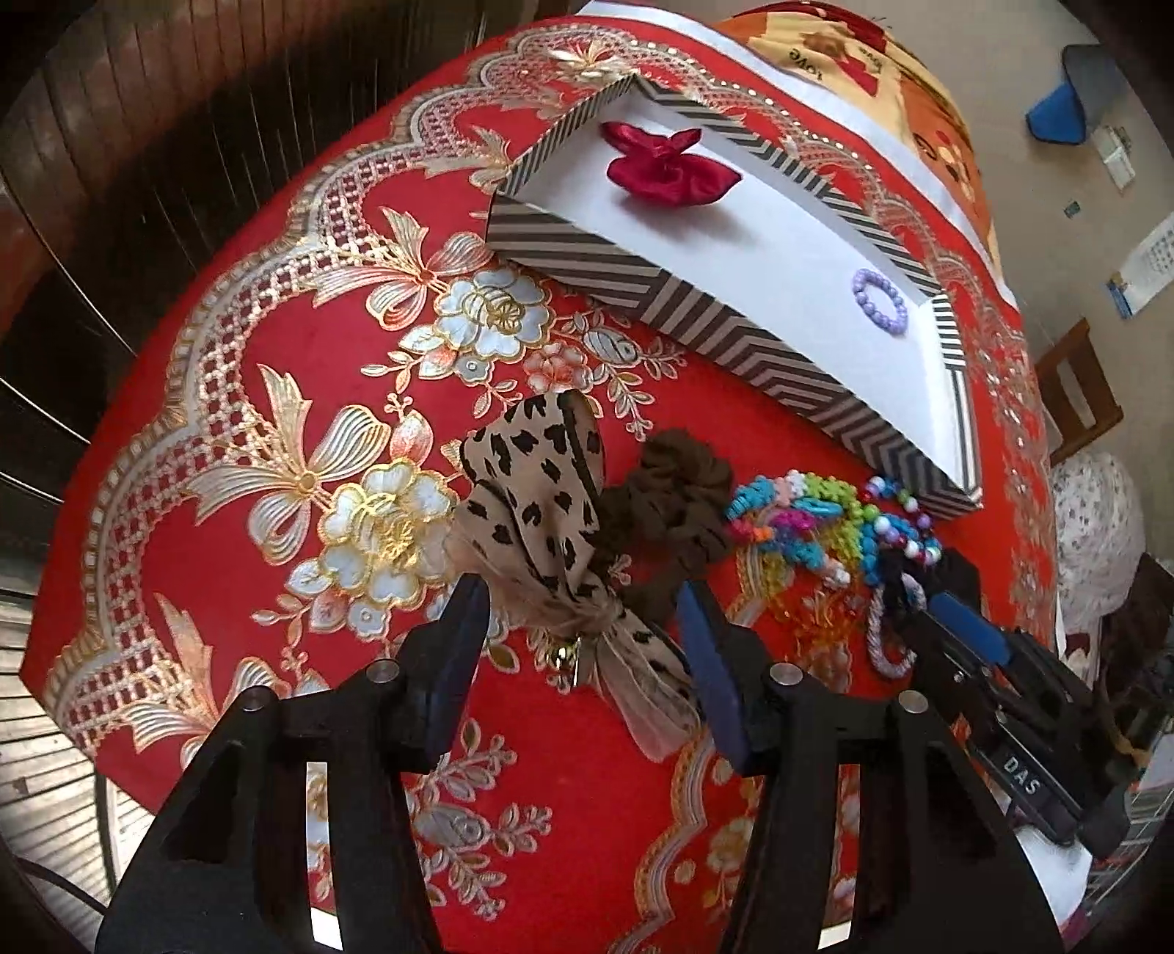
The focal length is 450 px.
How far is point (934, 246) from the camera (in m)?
0.359
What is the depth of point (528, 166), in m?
0.177
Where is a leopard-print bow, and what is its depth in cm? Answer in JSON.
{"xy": [527, 518], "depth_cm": 13.1}
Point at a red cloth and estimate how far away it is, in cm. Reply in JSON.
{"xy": [238, 389], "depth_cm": 14.5}
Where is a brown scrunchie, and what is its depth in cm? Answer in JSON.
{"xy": [670, 505], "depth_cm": 15.9}
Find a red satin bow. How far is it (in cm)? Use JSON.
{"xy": [654, 166], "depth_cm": 21.7}
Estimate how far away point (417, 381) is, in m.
0.168
